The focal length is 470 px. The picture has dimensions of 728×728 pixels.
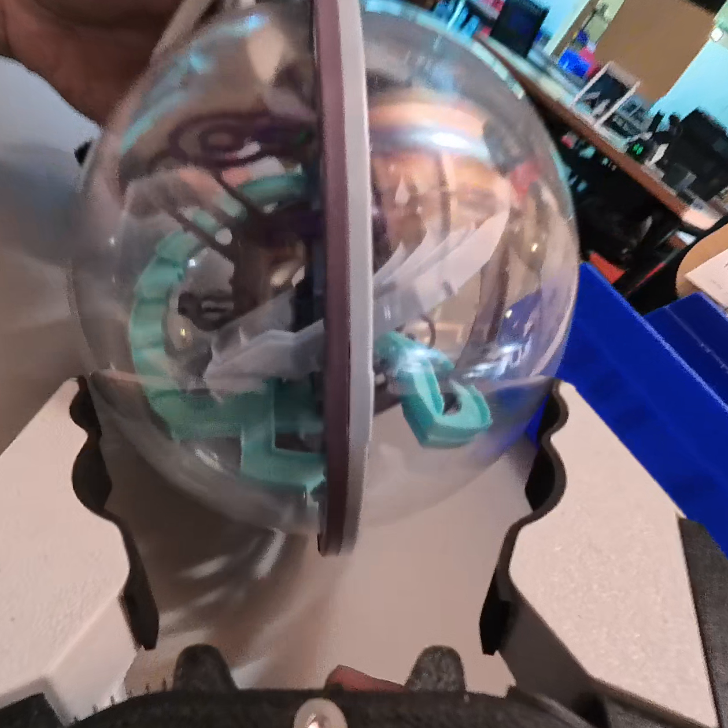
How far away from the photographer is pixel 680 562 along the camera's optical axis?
75 mm

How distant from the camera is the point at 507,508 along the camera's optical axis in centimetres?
27.3

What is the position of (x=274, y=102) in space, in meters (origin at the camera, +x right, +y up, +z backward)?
(-0.019, 0.051, -0.097)

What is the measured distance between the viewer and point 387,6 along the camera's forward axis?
112mm

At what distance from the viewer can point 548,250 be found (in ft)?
0.37

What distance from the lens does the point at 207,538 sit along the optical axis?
16.5 cm

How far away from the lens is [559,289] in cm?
11.6

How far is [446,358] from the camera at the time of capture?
10.0cm

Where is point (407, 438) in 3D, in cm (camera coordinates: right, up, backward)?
(0.9, -1.7, -10.1)

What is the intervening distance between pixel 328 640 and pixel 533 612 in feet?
0.41

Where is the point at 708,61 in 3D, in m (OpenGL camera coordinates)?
(3.316, 2.912, -5.247)

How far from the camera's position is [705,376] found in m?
0.43

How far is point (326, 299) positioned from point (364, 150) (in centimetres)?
2.6

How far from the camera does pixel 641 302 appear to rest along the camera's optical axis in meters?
0.91

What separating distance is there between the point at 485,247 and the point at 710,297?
43.5 cm
